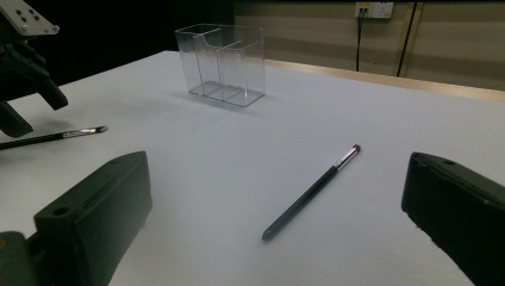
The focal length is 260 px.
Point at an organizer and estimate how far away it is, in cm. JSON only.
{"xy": [219, 48], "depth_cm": 34.8}
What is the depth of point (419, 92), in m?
0.380
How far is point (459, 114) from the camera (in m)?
0.320
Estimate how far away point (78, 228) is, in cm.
5.4
